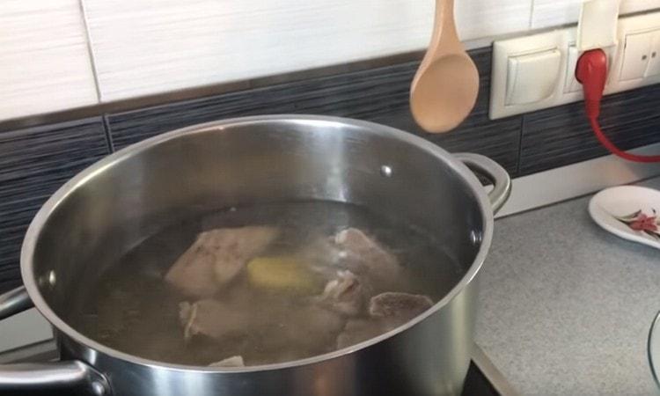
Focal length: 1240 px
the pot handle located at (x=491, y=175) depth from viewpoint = 739 mm.
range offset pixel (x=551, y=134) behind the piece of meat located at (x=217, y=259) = 157 mm.
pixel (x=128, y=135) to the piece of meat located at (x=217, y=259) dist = 99 mm.
